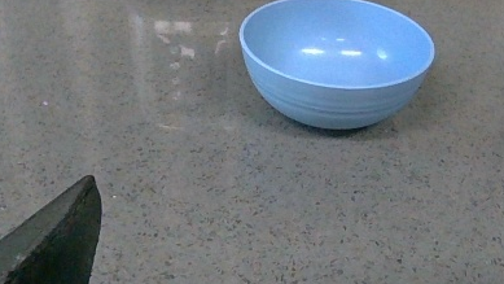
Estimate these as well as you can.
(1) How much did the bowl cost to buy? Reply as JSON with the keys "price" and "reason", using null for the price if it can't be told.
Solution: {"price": null, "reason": "The photo can't show what the bowl cost."}
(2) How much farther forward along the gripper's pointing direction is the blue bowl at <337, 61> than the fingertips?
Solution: 30cm.
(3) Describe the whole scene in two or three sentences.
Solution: A light blue bowl sits on a speckled grey surface near the top of the view, and it looks empty. A dark, pointed shape, probably part of the gripper, reaches in from the lower left corner. The rest of the surface is mostly bare, with some pale reflections toward the upper left.
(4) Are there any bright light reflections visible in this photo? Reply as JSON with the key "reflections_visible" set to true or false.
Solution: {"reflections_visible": true}
